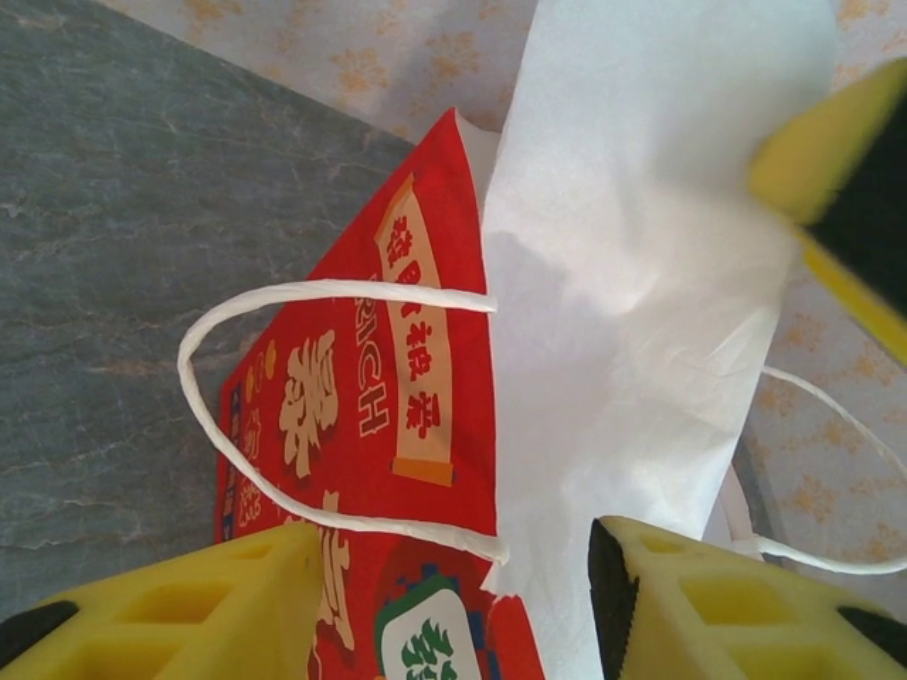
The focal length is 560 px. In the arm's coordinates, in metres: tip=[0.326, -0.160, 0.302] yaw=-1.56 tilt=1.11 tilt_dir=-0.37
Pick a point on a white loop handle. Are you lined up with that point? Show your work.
White loop handle: pixel (486, 546)
Spot straight below the gripper: (139, 630)
Error right in the picture ≈ 0.025 m
Error up in the picture ≈ 0.006 m
Picture right, in the arm's axes = (cos(yaw), sin(yaw)) = (cos(-1.56), sin(-1.56)) = (0.011, -1.000)
Picture up, in the arm's axes = (-sin(yaw), cos(yaw)) = (1.000, 0.011)
Move = error right * picture right + error up * picture up = 0.025 * (0.011, -1.000) + 0.006 * (1.000, 0.011) = (0.006, -0.025) m
Target = tip + move = (0.326, -0.160) + (0.006, -0.025) = (0.332, -0.185) m
Length of the move = sqrt(0.006^2 + (-0.025)^2) = 0.026 m
Lined up (within 0.02 m)? 0.026 >= 0.02, so no
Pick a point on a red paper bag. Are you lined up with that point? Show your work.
Red paper bag: pixel (357, 403)
Spot straight below the gripper: (139, 630)
Error right in the picture ≈ 0.021 m
Error up in the picture ≈ 0.064 m
Picture right, in the arm's axes = (cos(yaw), sin(yaw)) = (cos(-1.56), sin(-1.56)) = (0.011, -1.000)
Picture up, in the arm's axes = (-sin(yaw), cos(yaw)) = (1.000, 0.011)
Move = error right * picture right + error up * picture up = 0.021 * (0.011, -1.000) + 0.064 * (1.000, 0.011) = (0.064, -0.020) m
Target = tip + move = (0.326, -0.160) + (0.064, -0.020) = (0.390, -0.180) m
Length of the move = sqrt(0.064^2 + (-0.020)^2) = 0.067 m
Lined up (within 0.02 m)? 0.067 >= 0.02, so no
